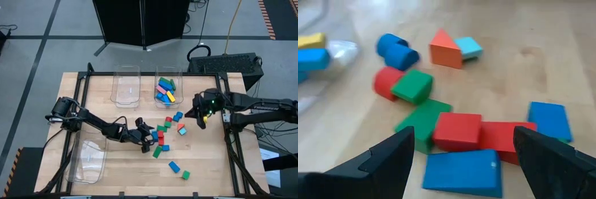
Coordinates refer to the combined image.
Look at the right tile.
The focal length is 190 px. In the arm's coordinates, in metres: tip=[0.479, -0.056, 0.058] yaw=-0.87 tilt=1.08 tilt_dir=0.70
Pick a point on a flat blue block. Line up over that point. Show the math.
Flat blue block: at (464, 172)
Going straight down, the gripper lands at: (458, 167)
Offset right in the image ~ 0.005 m
Offset up in the image ~ -0.004 m
Image right, in the arm's axes = (cos(yaw), sin(yaw)) = (cos(-0.87), sin(-0.87)) = (0.645, -0.764)
Image up, in the arm's axes = (-sin(yaw), cos(yaw)) = (0.764, 0.645)
Move = offset right * image right + offset up * image up = 0.005 * (0.645, -0.764) + (-0.004) * (0.764, 0.645) = (0.000, -0.006) m
Target = tip + move = (0.479, -0.056) + (0.000, -0.006) = (0.479, -0.062) m
Length of the move = sqrt(0.000**2 + (-0.006)**2) = 0.006 m
Lined up to begin with (within 0.02 m)? 0.006 < 0.02, so yes
